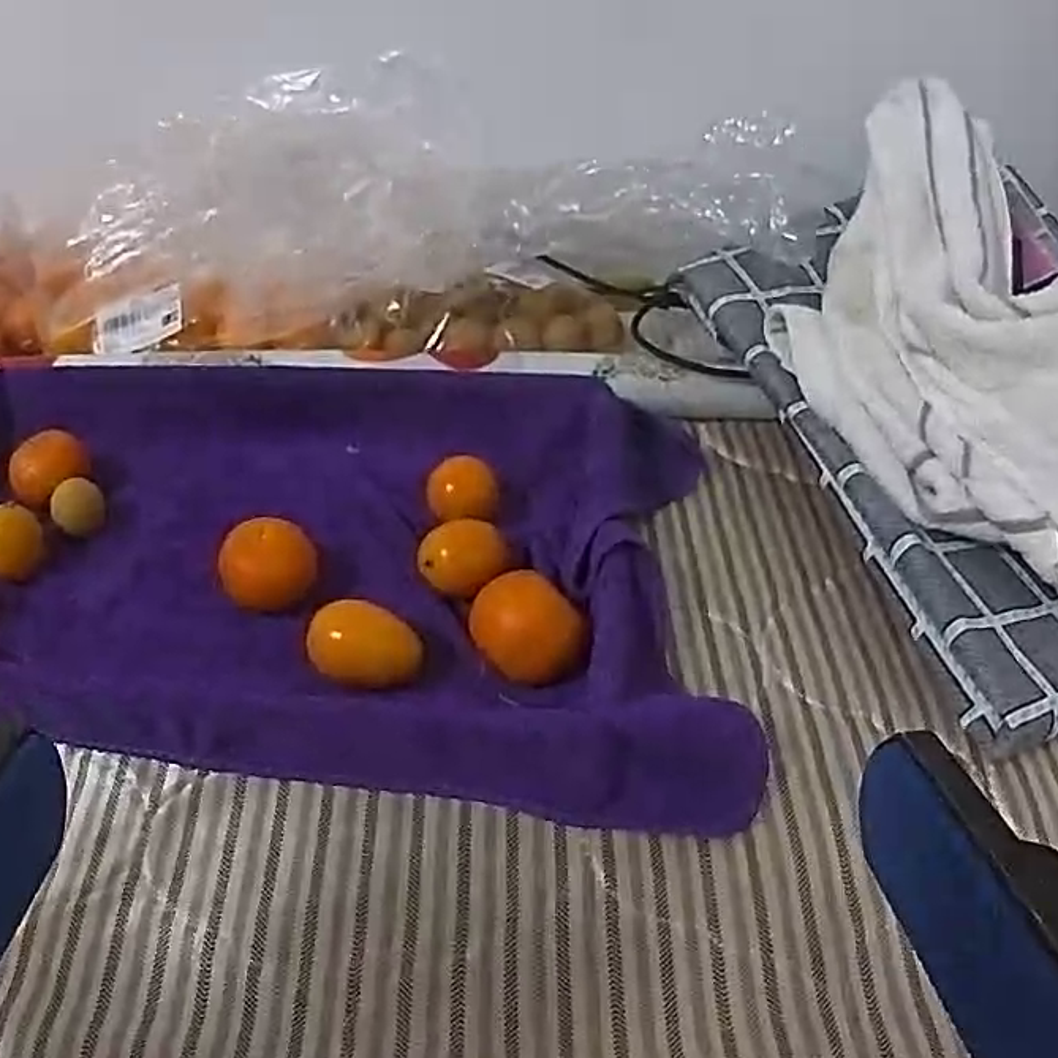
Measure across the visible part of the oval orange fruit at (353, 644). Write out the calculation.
Real size ~ 4.1 cm
Endpoints: (307, 644), (421, 644)
Apparent size = 421 - 307 = 114 px
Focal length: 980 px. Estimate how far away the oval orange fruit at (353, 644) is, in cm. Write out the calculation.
Depth = focal length * real size / apparent size = 980 * 4.1 / 114 = 35.2 cm
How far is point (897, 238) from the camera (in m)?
0.403
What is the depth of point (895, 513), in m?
0.365
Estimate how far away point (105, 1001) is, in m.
0.253
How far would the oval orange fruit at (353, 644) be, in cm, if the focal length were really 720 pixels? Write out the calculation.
Depth = focal length * real size / apparent size = 720 * 4.1 / 114 = 25.9 cm
